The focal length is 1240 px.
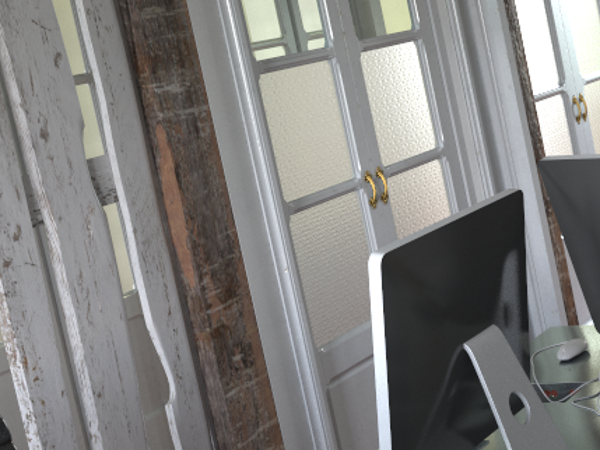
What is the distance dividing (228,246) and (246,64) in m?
0.49

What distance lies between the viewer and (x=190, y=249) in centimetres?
317

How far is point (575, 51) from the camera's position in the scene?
508cm

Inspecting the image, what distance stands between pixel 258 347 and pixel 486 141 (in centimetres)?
138

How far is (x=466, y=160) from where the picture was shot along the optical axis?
14.1 feet

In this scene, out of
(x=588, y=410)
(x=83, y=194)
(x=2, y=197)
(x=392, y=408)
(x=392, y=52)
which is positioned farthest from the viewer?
(x=392, y=52)

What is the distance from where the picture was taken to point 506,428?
6.72 ft

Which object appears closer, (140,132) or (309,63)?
(140,132)

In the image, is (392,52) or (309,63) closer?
(309,63)

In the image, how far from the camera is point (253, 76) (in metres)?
3.36

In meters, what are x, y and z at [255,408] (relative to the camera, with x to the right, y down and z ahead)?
(-0.11, 0.48, 3.30)

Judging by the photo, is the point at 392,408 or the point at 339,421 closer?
the point at 392,408

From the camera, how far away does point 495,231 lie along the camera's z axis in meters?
2.16

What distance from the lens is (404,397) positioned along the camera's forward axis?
197cm

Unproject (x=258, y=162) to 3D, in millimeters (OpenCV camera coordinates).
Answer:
(-112, -169, 3375)

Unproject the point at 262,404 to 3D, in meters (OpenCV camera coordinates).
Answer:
(-0.10, 0.47, 3.33)

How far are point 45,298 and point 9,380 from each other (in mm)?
1899

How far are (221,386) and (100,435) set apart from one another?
37cm

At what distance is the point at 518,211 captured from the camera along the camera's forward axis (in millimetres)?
2233

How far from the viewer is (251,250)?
11.0ft

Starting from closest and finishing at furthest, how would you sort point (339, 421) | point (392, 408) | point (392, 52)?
point (392, 408)
point (339, 421)
point (392, 52)

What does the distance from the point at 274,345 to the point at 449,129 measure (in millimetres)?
1234

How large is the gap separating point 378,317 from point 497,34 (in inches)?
101
